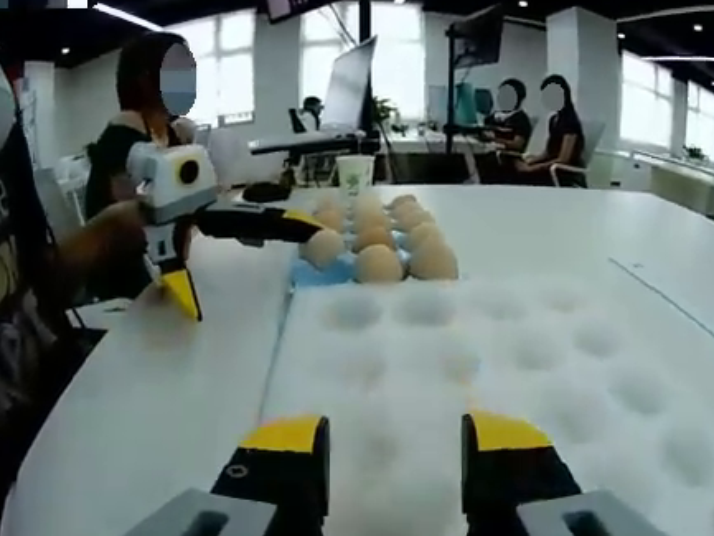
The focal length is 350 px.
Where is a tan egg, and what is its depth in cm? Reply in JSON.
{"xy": [380, 266], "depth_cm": 26.7}
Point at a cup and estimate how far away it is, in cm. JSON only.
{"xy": [353, 167], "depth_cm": 60.5}
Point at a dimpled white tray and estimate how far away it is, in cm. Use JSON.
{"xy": [394, 358], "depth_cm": 18.7}
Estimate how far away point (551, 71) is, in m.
3.735
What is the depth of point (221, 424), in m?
0.167
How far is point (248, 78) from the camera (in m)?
4.031
